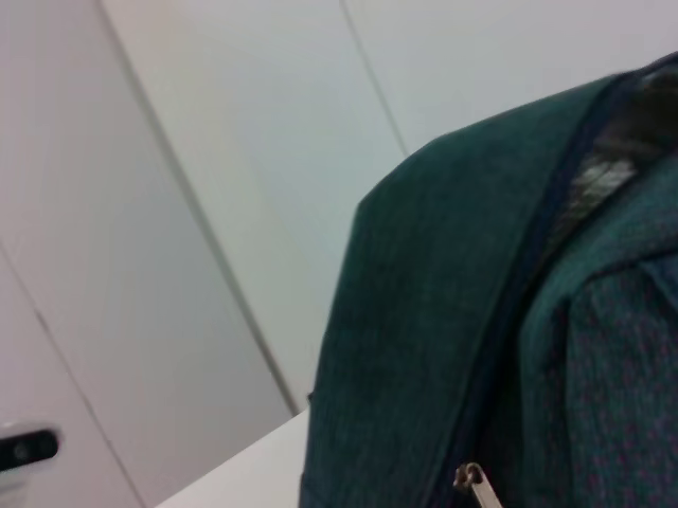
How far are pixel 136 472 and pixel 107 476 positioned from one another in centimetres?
5.8

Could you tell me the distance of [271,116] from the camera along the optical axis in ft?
2.85

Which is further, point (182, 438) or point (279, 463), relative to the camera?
point (182, 438)

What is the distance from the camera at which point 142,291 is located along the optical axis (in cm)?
142.6

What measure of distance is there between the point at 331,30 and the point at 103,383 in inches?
39.90

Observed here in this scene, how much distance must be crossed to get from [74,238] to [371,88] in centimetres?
97.3

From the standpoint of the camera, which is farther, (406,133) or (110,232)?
(110,232)

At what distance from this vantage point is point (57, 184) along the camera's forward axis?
4.587 ft

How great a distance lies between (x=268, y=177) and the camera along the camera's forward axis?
0.97 metres

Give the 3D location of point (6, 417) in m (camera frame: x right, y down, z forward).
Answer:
(-0.694, 0.331, 1.326)

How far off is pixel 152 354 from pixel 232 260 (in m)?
0.28

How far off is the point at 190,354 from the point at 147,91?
0.57 m

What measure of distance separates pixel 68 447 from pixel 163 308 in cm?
34.3

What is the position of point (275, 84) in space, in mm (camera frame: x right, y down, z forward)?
(-89, -220, 821)

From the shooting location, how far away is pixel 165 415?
1418 millimetres

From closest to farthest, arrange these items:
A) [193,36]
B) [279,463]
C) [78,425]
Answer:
[279,463], [193,36], [78,425]

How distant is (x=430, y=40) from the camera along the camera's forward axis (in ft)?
1.83

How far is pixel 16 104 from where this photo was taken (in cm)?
138.2

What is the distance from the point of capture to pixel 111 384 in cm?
139.1

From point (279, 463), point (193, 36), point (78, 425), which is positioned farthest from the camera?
point (78, 425)

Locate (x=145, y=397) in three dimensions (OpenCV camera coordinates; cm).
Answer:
(-43.7, 30.9, 140.9)

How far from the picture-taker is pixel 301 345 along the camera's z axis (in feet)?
3.94

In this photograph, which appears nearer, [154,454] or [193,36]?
[193,36]
